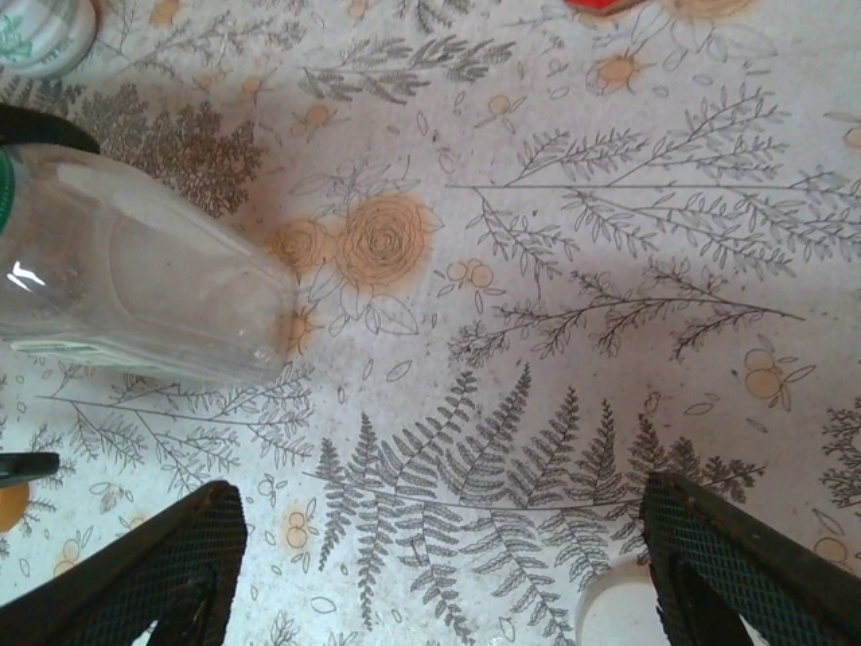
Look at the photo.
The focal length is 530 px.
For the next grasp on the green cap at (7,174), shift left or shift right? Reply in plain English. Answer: From the hand's current position, the green cap at (7,174) is to the left.
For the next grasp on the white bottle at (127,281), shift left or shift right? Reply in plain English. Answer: From the hand's current position, the white bottle at (127,281) is to the left.
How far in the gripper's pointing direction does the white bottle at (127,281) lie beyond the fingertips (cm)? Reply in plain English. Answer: The approach depth from the fingertips to the white bottle at (127,281) is about 6.7 cm.
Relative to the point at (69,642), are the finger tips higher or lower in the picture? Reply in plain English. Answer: In the picture, the finger tips appear higher than the point at (69,642).
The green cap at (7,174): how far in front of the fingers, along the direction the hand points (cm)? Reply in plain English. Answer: Moving straight along its axis, the tool tip reaches the level of the green cap at (7,174) after 5.9 cm.
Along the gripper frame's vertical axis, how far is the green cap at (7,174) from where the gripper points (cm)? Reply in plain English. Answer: In the wrist camera image, the vertical offset of the green cap at (7,174) from the gripper's pointing line is 4.8 cm up.
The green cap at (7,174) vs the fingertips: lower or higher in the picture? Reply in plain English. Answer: In the picture, the green cap at (7,174) appears higher than the fingertips.
